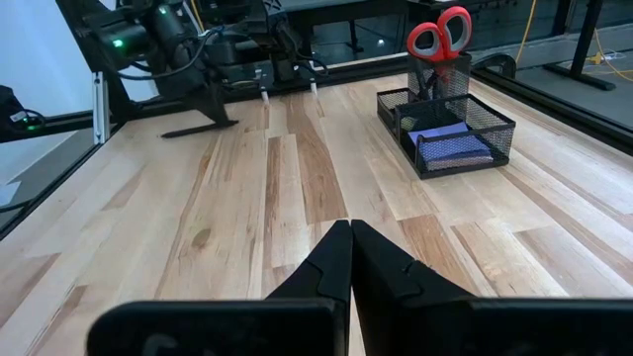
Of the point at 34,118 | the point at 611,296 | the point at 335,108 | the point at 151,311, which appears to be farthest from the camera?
the point at 34,118

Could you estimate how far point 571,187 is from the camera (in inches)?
12.67

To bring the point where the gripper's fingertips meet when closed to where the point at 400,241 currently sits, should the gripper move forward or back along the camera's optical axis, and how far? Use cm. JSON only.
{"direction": "forward", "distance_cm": 18.2}

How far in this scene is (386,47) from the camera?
10.736ft

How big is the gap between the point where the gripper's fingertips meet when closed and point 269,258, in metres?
0.201

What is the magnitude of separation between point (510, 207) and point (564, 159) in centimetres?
11.8

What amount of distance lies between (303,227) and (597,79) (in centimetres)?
324.6

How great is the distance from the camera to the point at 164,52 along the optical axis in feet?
1.524

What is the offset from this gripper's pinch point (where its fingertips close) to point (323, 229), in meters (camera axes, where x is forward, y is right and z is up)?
(0.207, -0.008, -0.033)

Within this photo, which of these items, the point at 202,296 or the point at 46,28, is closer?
the point at 202,296

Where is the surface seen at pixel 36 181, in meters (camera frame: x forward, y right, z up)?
(0.472, -0.426, -0.005)

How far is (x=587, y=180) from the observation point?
1.073 ft

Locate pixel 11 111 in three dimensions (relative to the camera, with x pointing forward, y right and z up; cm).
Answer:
(61.7, -60.4, 13.1)

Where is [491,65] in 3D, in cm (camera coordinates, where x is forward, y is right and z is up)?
(60.0, 32.2, 21.3)

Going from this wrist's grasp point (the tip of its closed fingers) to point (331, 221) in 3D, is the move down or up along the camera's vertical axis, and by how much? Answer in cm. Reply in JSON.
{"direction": "down", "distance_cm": 2.5}

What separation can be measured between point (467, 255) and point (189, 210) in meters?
0.296

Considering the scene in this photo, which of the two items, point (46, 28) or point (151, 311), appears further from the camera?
point (46, 28)

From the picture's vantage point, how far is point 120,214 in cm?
38.1

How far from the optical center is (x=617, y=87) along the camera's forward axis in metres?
2.398

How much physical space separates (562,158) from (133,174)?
0.560m

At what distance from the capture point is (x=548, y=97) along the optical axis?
47.5 cm

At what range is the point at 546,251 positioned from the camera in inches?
10.28

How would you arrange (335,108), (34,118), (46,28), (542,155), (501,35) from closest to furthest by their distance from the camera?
(542,155) → (335,108) → (34,118) → (46,28) → (501,35)

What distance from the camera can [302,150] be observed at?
459 mm

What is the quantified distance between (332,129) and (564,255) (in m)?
0.338

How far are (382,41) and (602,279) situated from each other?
340.1cm

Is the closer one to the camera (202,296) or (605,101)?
(202,296)
